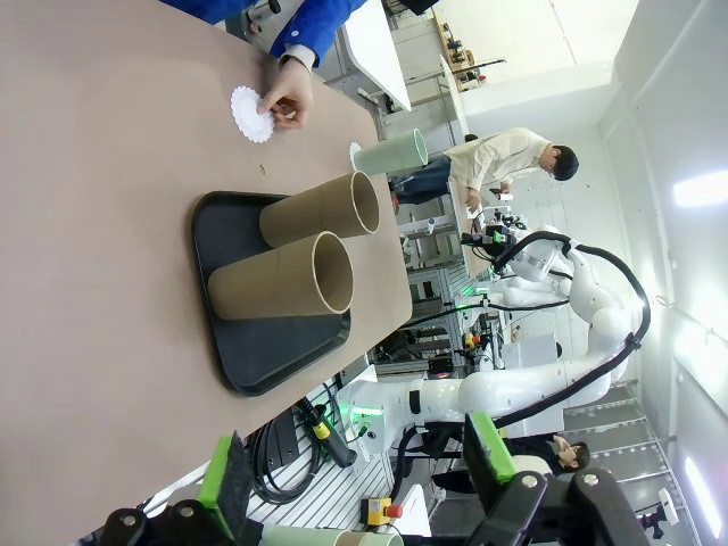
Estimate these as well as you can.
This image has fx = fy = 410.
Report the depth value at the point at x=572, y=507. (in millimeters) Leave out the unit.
84
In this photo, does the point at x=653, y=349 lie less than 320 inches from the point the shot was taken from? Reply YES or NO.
YES.
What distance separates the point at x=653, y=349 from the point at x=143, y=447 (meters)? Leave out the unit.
4.490
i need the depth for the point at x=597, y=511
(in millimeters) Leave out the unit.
77
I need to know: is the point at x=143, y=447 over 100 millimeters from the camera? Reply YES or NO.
YES.
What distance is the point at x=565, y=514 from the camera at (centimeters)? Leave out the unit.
8.4
